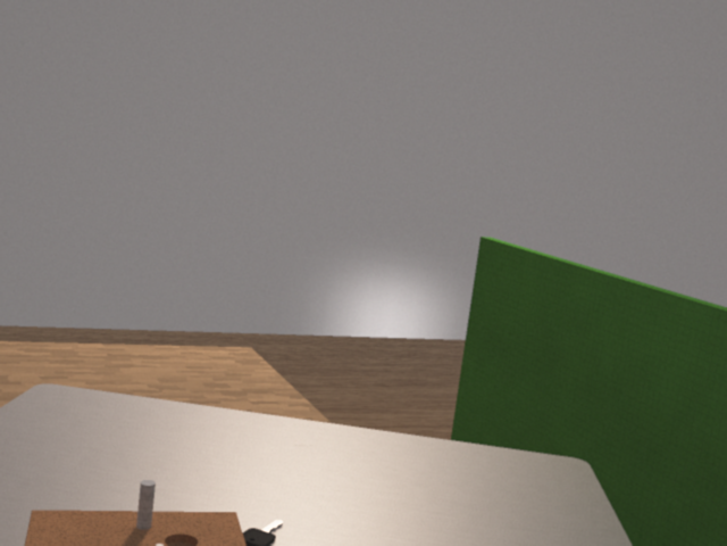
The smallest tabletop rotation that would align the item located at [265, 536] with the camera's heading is 23 degrees.
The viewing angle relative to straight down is 81 degrees.
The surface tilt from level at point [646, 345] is 90 degrees.
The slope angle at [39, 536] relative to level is 0 degrees.
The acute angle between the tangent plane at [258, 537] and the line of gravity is 89 degrees.
